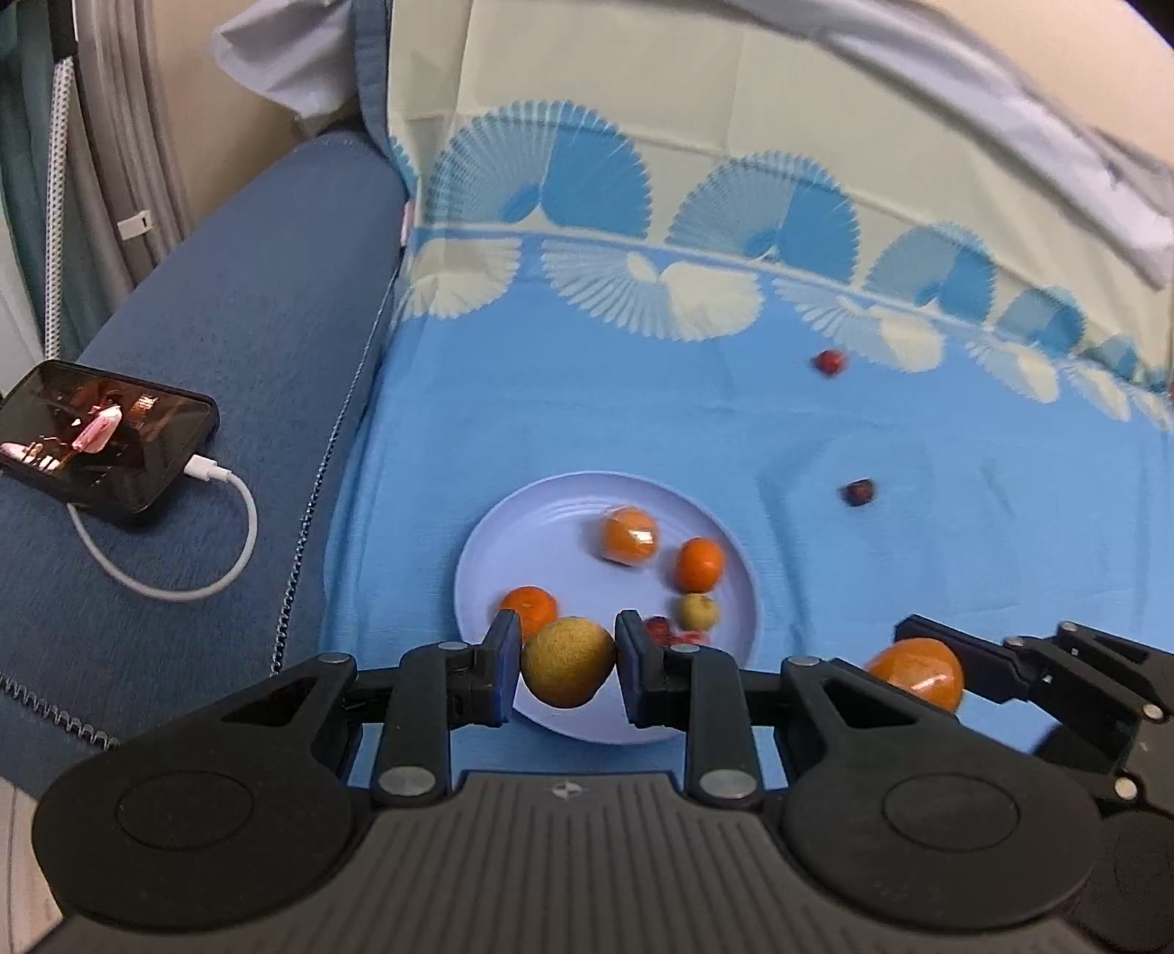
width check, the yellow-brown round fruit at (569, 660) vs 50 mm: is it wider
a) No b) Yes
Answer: a
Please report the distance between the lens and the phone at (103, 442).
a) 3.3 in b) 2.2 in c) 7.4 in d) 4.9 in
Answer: c
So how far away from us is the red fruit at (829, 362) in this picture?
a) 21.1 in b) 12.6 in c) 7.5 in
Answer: a
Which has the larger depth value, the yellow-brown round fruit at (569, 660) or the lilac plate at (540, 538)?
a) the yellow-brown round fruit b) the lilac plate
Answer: b
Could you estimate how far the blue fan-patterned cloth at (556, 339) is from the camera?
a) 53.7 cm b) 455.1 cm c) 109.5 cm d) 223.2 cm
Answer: a
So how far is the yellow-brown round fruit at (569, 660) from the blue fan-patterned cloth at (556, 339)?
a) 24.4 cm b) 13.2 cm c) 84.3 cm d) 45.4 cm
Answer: d
